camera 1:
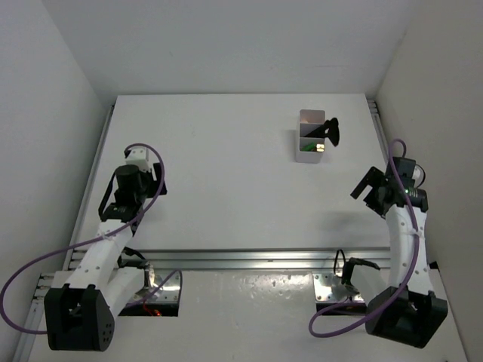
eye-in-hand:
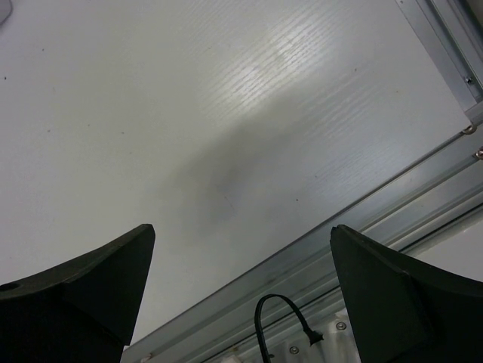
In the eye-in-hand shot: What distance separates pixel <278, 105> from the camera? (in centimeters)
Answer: 26.3 centimetres
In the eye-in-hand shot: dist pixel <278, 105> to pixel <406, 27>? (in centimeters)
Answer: 11.9 centimetres
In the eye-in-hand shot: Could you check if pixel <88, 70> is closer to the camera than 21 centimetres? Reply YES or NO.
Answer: NO
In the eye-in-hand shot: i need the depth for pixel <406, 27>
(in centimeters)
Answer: 23.6 centimetres
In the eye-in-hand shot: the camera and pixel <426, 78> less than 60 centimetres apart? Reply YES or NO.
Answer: YES
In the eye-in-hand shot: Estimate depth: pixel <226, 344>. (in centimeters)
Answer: 35.0 centimetres
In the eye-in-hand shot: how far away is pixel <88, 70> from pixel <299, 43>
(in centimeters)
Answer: 19.2 centimetres
